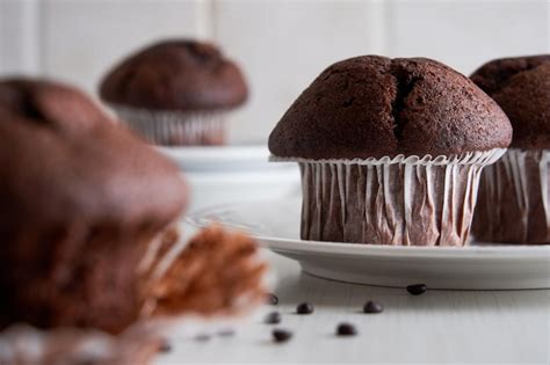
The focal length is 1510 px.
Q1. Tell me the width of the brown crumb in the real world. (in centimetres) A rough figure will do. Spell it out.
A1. three centimetres

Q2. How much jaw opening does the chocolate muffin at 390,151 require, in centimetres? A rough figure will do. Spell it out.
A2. seven centimetres

